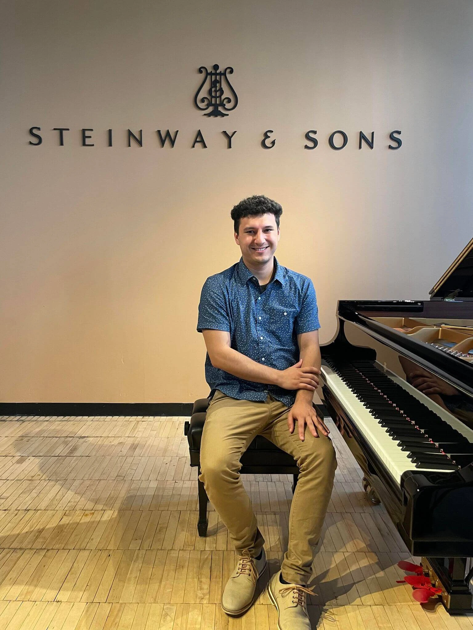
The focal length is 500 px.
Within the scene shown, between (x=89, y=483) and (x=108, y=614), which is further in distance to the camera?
(x=89, y=483)

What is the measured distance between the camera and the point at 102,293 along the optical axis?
3.67 m

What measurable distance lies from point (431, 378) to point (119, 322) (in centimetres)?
262

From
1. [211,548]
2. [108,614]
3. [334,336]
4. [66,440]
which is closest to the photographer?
[108,614]

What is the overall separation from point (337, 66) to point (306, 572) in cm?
313

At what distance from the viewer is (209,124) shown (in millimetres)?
3512

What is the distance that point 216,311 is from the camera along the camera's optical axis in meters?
2.08

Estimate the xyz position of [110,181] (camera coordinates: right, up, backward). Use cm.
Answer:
(-89, 95, -357)

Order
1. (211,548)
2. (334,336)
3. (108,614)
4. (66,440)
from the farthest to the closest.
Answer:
(66,440) → (334,336) → (211,548) → (108,614)

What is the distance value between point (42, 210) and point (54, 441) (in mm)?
1614

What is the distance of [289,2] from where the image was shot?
134 inches

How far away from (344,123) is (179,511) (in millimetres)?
2716

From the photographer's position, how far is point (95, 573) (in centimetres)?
194

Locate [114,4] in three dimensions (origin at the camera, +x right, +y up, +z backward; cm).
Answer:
(-83, 210, -342)

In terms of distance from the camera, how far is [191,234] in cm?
361

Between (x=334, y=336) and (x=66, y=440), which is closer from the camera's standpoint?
(x=334, y=336)

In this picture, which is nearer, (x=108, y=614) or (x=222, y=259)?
(x=108, y=614)

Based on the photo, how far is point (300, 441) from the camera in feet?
6.15

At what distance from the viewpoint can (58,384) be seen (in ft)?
12.4

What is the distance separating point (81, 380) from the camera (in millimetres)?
3764

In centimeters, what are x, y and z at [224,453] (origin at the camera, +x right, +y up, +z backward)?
(-4, -50, -182)

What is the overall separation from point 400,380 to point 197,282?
6.83 ft

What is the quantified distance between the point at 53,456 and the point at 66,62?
2.63 meters
